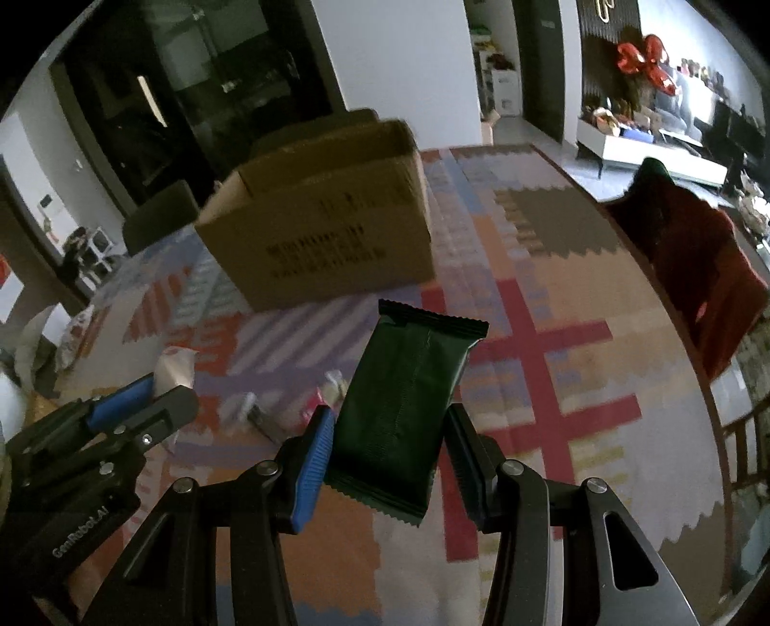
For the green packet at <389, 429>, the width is 1.6 in.
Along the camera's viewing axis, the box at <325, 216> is 9.9 in out.
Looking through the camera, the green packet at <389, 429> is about 4.4 in away.
